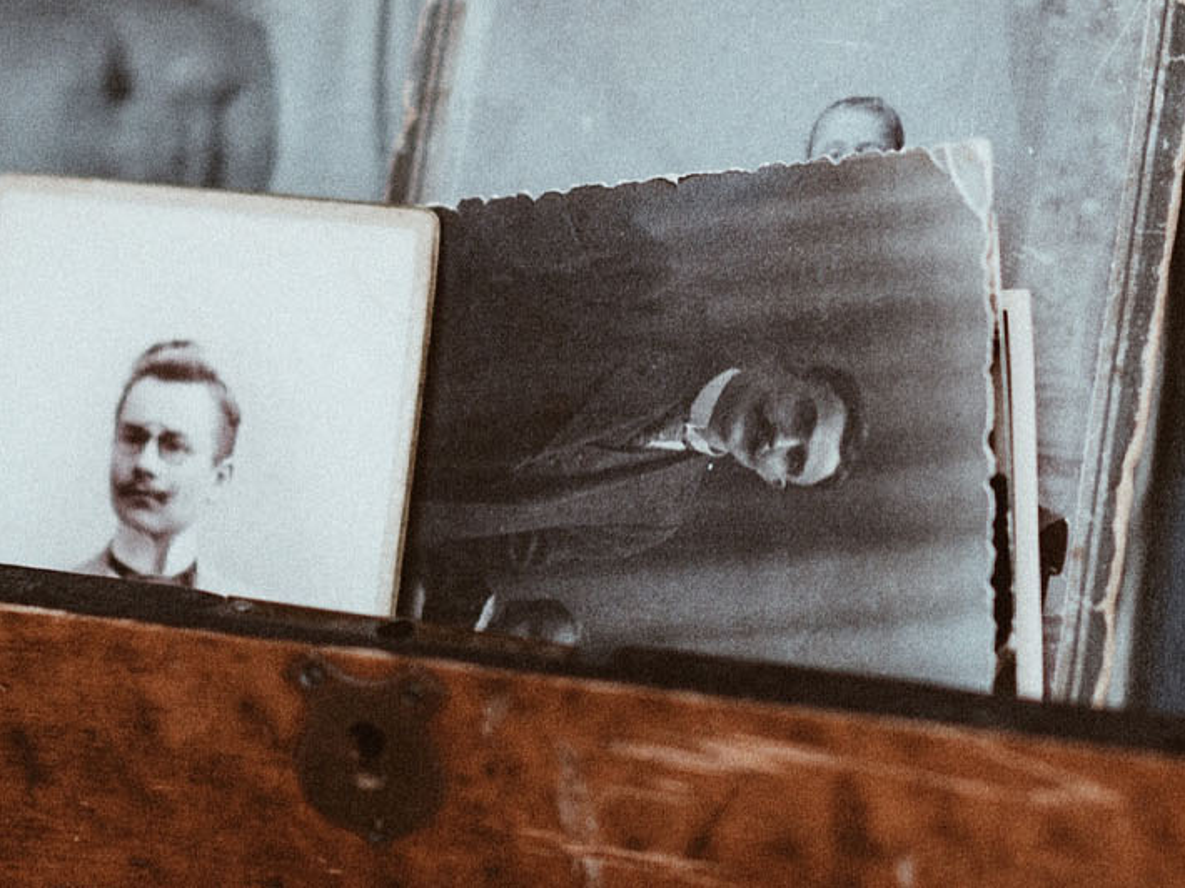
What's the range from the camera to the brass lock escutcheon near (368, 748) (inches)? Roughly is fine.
Looks like 17 in.

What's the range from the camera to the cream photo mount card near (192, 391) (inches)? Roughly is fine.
Looks like 20 in.

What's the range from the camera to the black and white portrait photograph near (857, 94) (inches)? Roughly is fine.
Looks like 19 in.

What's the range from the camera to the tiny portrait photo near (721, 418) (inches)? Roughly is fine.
Looks like 19 in.

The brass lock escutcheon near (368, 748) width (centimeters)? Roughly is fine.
Just about 2 cm.

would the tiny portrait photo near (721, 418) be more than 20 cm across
no

